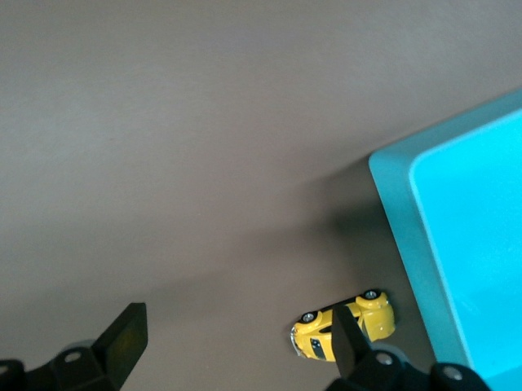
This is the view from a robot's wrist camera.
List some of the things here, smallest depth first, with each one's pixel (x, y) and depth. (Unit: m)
- blue plastic bin: [450, 191]; 0.311 m
- yellow toy car: [311, 336]; 0.314 m

